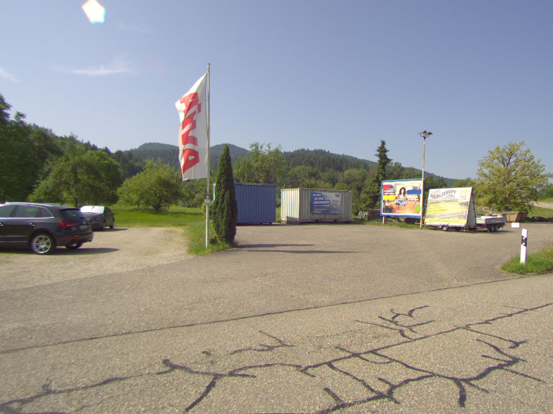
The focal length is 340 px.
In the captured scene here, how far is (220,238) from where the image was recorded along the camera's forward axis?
12.3 metres

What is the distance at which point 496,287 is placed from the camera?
7.06m

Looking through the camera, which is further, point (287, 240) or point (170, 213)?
point (170, 213)

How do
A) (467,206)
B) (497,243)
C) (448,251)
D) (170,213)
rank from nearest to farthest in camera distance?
(448,251), (497,243), (467,206), (170,213)

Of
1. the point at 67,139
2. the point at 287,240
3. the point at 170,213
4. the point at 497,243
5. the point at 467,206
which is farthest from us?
the point at 67,139

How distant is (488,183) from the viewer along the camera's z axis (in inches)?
1854

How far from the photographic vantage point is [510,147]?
45.1m

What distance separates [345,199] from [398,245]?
17.0 metres

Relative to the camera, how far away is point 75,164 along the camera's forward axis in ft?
143

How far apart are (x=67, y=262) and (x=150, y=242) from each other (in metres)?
5.56

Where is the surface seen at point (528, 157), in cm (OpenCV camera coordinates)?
(3561, -673, 4733)

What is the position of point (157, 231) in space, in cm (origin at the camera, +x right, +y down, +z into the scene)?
(-702, 137, 2016)

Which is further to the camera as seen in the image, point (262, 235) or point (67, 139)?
point (67, 139)

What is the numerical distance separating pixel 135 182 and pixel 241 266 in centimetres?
3175

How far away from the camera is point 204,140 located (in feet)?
37.7

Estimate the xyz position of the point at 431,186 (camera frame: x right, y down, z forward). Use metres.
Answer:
(11.26, -1.41, 24.48)

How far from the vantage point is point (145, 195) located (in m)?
35.9

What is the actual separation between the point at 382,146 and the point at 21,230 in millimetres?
32623

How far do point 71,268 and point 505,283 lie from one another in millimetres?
10131

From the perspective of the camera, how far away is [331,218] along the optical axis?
2921 centimetres

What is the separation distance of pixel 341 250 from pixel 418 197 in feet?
53.4

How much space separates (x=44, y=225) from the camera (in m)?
11.2
